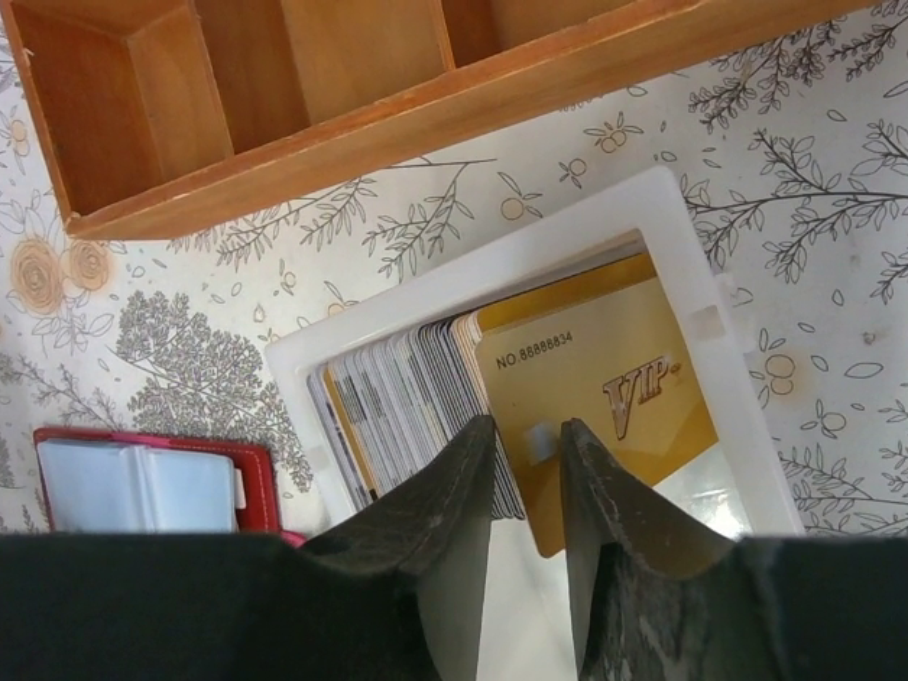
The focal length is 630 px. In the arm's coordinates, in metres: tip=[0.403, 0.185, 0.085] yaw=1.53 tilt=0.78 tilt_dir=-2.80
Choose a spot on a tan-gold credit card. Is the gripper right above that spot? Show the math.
Tan-gold credit card: pixel (589, 362)
Where the gripper would land: (526, 430)
Offset right in the picture ≈ 0.014 m
Offset up in the picture ≈ 0.017 m
Picture right, in the arm's axes = (cos(yaw), sin(yaw)) = (cos(1.53), sin(1.53)) = (0.041, 0.999)
Picture up, in the arm's axes = (-sin(yaw), cos(yaw)) = (-0.999, 0.041)
Move = offset right × picture right + offset up × picture up = 0.014 × (0.041, 0.999) + 0.017 × (-0.999, 0.041) = (-0.016, 0.015) m
New position = tip + move = (0.403, 0.185) + (-0.016, 0.015) = (0.387, 0.200) m
Length of the move = √((-0.016)² + 0.015²) = 0.022 m
Lined up (within 0.02 m)? 0.022 ≥ 0.02, so no
